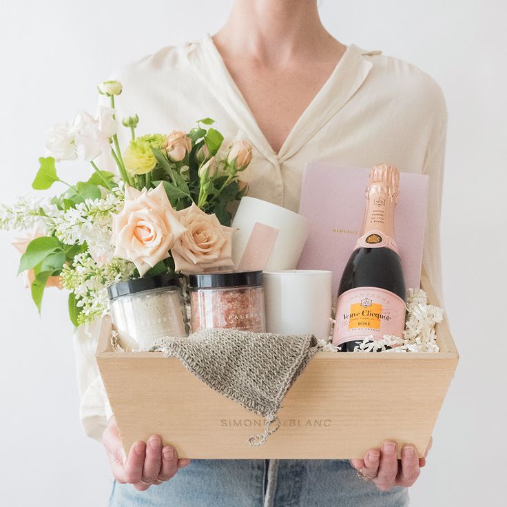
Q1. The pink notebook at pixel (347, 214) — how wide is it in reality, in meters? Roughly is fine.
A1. 0.14m, roughly.

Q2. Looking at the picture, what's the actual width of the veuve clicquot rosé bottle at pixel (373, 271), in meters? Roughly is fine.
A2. 0.06m or so.

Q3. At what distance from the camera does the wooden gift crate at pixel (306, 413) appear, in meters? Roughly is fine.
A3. Approximately 0.97m.

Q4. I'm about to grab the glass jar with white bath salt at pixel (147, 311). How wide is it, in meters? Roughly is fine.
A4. 0.07m wide.

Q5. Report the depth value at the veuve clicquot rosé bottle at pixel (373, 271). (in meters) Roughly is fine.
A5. I'd estimate 1.08m.

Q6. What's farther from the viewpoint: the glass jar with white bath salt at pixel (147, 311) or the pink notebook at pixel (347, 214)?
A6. It would be the pink notebook.

